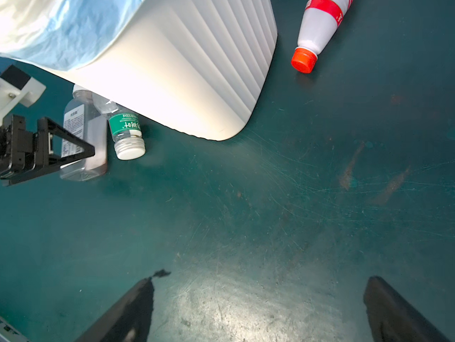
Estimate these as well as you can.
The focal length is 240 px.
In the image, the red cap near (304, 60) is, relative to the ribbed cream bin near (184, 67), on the right.
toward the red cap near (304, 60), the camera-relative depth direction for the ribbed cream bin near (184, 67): farther
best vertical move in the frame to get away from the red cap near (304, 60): down
